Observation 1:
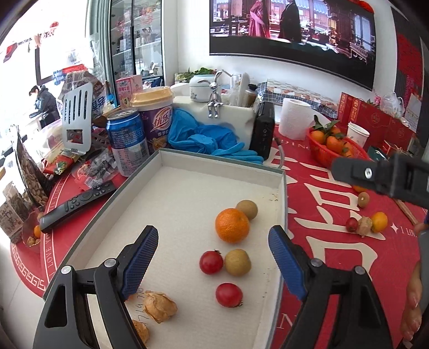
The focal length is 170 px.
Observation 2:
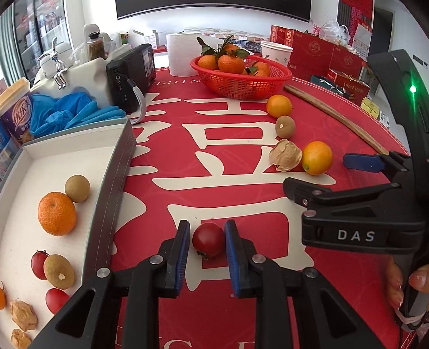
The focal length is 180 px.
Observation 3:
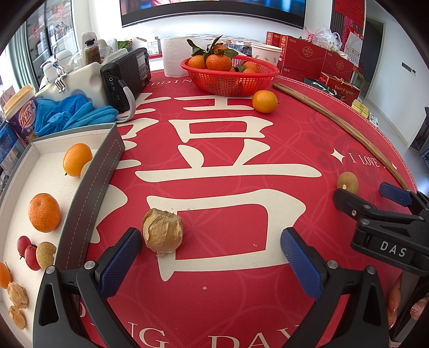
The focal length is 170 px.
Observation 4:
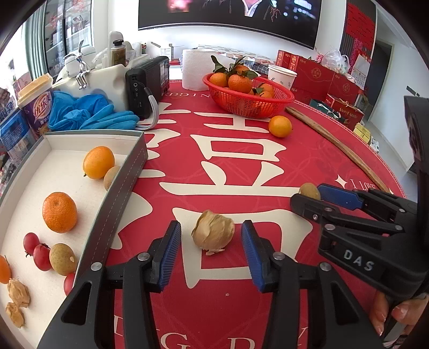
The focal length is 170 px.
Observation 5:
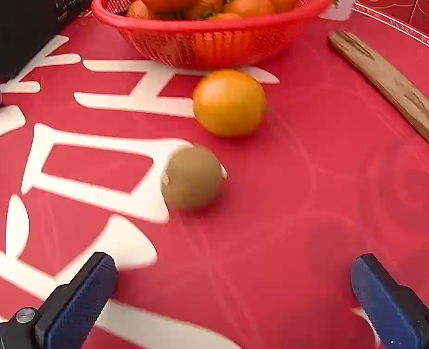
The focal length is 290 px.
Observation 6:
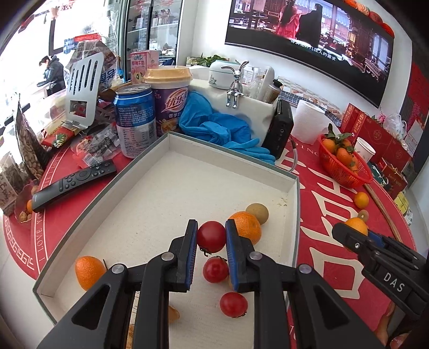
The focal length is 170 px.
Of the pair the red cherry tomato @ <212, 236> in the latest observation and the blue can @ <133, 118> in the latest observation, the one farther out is the blue can.
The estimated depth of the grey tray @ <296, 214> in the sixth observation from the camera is 6.5 inches.
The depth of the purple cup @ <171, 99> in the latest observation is 9.0 inches.
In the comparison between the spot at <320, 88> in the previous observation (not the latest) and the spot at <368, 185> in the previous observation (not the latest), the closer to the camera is the spot at <368, 185> in the previous observation (not the latest).
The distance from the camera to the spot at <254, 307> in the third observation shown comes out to 3.2 inches.
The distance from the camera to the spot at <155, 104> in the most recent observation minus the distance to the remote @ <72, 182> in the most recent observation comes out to 2.2 inches.
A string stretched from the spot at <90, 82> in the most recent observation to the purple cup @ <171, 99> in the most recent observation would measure 6.0 inches.
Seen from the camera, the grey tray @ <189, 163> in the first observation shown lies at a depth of 10.8 inches.
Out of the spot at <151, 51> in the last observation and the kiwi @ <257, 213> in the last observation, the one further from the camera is the spot at <151, 51> in the last observation.
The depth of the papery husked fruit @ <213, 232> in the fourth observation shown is 4.2 inches.
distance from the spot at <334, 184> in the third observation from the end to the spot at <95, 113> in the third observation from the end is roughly 14.4 inches
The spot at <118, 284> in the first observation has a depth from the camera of 2.1 inches.
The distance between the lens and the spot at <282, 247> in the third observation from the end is 4.9 inches.
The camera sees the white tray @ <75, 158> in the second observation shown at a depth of 6.6 inches.
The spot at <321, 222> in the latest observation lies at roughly 8.0 inches from the camera.
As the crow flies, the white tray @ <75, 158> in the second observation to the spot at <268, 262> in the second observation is 8.9 inches.
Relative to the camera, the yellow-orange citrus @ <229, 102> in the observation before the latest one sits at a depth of 5.0 inches.
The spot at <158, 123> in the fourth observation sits 9.1 inches from the camera.
